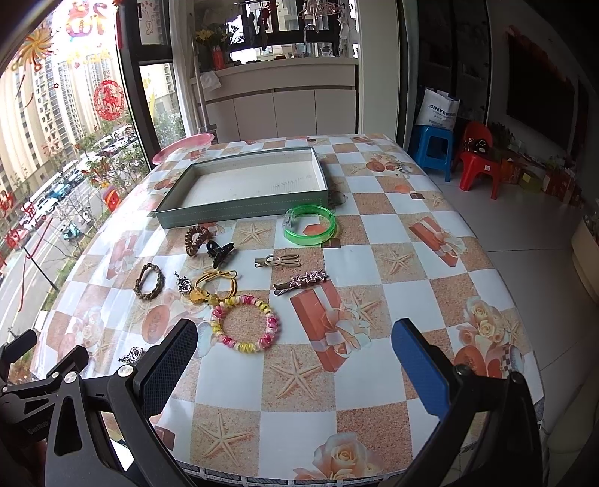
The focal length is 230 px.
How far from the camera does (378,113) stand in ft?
4.133

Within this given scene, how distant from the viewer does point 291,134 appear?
1544 mm

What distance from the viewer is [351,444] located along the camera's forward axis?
137 millimetres

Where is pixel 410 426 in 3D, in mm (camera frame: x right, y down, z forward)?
(101, 146, 138)

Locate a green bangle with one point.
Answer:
(310, 225)

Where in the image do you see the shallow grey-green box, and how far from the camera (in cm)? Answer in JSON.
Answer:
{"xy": [240, 215], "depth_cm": 35.4}

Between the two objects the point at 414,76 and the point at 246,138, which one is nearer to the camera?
the point at 414,76

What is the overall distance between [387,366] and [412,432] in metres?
0.071

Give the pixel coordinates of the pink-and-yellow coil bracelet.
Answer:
(245, 324)

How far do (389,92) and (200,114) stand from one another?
134.4cm

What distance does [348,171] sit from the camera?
451 mm

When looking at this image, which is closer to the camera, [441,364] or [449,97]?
[441,364]

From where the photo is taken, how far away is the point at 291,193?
1.084ft

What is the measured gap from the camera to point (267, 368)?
19.3cm

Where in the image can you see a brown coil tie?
[197,238]

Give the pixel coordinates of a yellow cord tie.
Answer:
(219, 283)

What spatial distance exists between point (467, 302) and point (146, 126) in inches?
62.44

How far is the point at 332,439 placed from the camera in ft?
0.467

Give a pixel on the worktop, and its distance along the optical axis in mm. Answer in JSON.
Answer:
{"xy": [374, 375], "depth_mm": 179}

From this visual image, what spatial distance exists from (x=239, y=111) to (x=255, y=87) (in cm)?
21.7

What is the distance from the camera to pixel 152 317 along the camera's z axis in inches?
9.34

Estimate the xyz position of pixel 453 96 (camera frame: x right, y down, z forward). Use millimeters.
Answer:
(1300, -1297, 1177)

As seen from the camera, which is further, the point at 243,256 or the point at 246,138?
the point at 246,138
